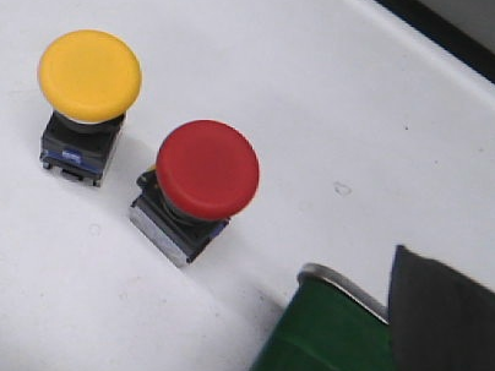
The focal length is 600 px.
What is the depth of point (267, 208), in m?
0.296
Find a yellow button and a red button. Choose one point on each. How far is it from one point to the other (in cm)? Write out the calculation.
Yellow button: pixel (87, 71), depth ≈ 22.6 cm
Red button: pixel (207, 163), depth ≈ 22.0 cm
Offset in the image plane ≈ 5.7 cm
Depth offset = 22.6 − 22.0 = 0.6 cm
Total distance = √(offset in the image plane² + depth offset²) = √(5.7² + 0.6²) = 5.7 cm
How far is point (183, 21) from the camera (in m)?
0.331
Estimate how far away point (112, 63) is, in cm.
22.9
